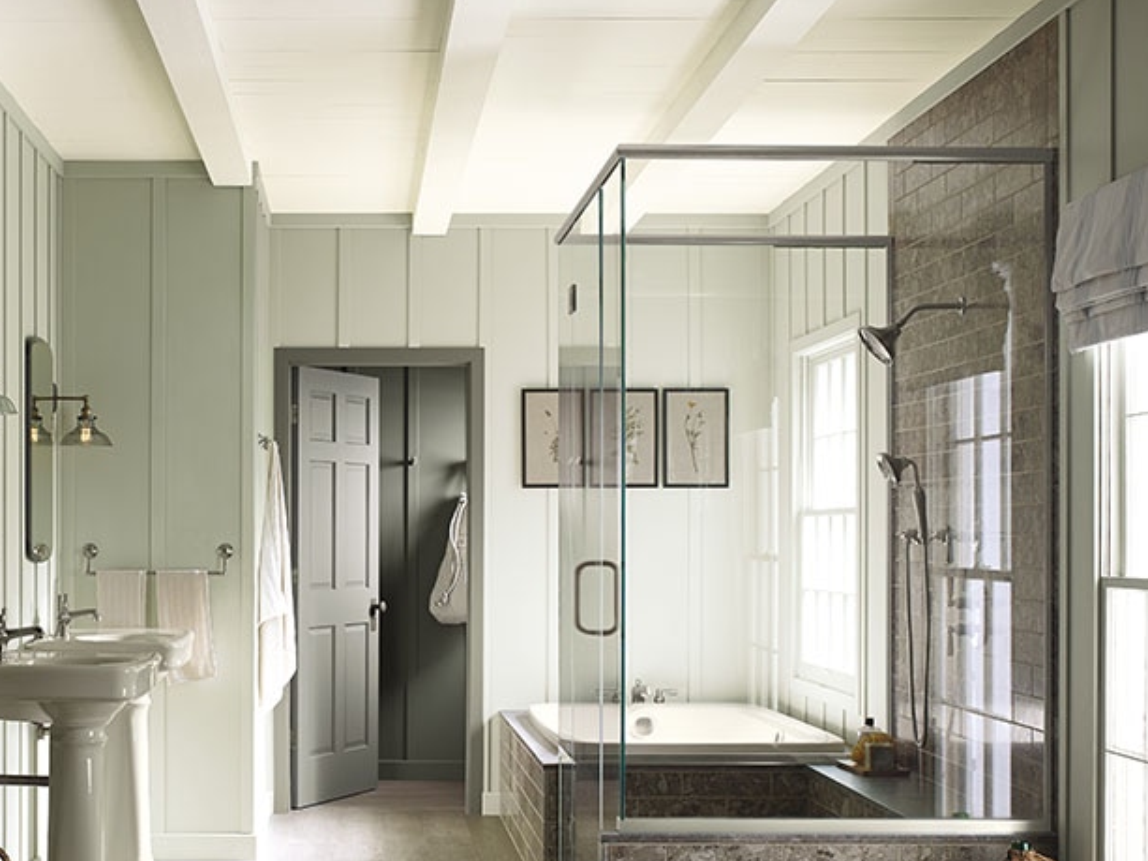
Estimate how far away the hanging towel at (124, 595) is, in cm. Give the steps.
Opposite edges: (121, 569), (121, 628)
True span: about 22.4 cm
Span in the image = 628 - 569 = 59 px
Focal length: about 1470 px
Depth = focal length * true span / span in the image = 1470 * 22.4 / 59 = 558.1 cm
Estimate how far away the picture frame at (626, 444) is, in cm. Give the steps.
Opposite edges: (616, 388), (616, 487)
True span: about 27.1 cm
Span in the image = 487 - 388 = 99 px
Depth = focal length * true span / span in the image = 1470 * 27.1 / 99 = 402.4 cm
